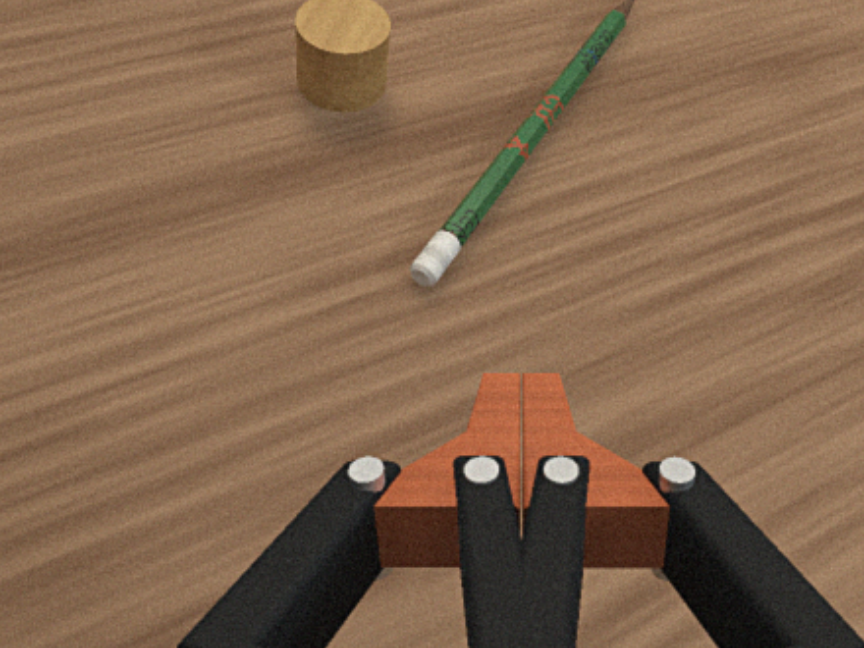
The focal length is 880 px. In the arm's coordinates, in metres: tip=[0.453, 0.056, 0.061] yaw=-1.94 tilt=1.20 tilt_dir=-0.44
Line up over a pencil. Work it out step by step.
Pencil: pixel (517, 152)
Where the gripper would land if lowered vertically: (475, 523)
Offset right in the image ~ 0.008 m
Offset up in the image ~ 0.099 m
Image right, in the arm's axes = (cos(yaw), sin(yaw)) = (cos(-1.94), sin(-1.94)) = (-0.361, -0.933)
Image up, in the arm's axes = (-sin(yaw), cos(yaw)) = (0.933, -0.361)
Move = offset right * image right + offset up * image up = 0.008 * (-0.361, -0.933) + 0.099 * (0.933, -0.361) = (0.089, -0.043) m
Goal = tip + move = (0.453, 0.056) + (0.089, -0.043) = (0.542, 0.013) m
Length of the move = sqrt(0.089**2 + (-0.043)**2) = 0.099 m
Lined up before moving (within 0.02 m)? 0.099 >= 0.02, so no
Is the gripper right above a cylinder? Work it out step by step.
Cylinder: pixel (342, 52)
Where the gripper would land if lowered vertically: (475, 523)
Offset right in the image ~ -0.042 m
Offset up in the image ~ 0.114 m
Image right, in the arm's axes = (cos(yaw), sin(yaw)) = (cos(-1.94), sin(-1.94)) = (-0.361, -0.933)
Image up, in the arm's axes = (-sin(yaw), cos(yaw)) = (0.933, -0.361)
Move = offset right * image right + offset up * image up = -0.042 * (-0.361, -0.933) + 0.114 * (0.933, -0.361) = (0.122, -0.002) m
Goal = tip + move = (0.453, 0.056) + (0.122, -0.002) = (0.575, 0.054) m
Length of the move = sqrt(0.122**2 + (-0.002)**2) = 0.122 m
Lined up (within 0.02 m)? 0.122 >= 0.02, so no
